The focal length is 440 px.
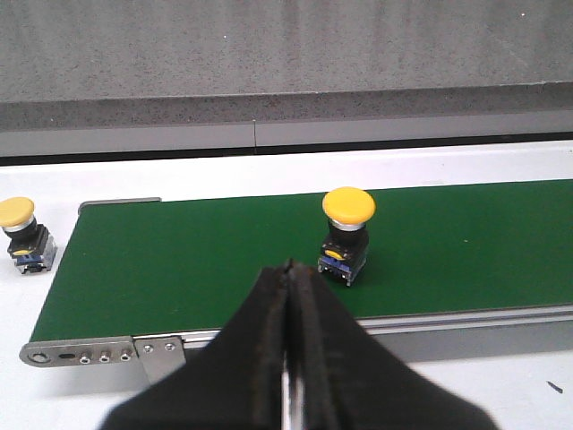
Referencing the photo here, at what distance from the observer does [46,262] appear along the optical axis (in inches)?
17.73

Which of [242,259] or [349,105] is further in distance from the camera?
[349,105]

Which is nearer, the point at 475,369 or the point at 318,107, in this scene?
the point at 475,369

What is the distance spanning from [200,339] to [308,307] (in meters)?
0.259

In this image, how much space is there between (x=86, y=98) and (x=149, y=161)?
111 mm

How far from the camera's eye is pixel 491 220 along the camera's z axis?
412 millimetres

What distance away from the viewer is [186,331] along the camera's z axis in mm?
324

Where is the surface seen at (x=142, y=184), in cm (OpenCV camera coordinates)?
(-18.4, -1.3, 56.1)

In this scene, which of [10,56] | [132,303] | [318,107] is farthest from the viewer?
[10,56]

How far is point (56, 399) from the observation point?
35.4cm

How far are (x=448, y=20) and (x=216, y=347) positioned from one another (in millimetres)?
791

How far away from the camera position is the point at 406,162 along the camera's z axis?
0.597 metres

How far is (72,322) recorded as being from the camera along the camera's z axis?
330 mm

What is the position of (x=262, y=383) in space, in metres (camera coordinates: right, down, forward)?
(-0.004, 0.028, 0.066)

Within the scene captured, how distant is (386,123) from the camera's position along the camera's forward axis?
23.53 inches

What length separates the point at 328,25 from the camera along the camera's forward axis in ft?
2.379

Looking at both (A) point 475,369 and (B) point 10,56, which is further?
(B) point 10,56

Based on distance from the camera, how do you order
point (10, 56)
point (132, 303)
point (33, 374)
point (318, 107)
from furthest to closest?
point (10, 56)
point (318, 107)
point (33, 374)
point (132, 303)

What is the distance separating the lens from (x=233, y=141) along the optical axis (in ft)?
1.973

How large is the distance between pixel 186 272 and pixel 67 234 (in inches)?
8.22

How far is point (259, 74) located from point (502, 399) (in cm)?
45.0

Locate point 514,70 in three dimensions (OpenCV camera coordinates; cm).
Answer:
(30.4, -16.7, 59.3)

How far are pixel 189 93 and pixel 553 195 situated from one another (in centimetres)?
41.9
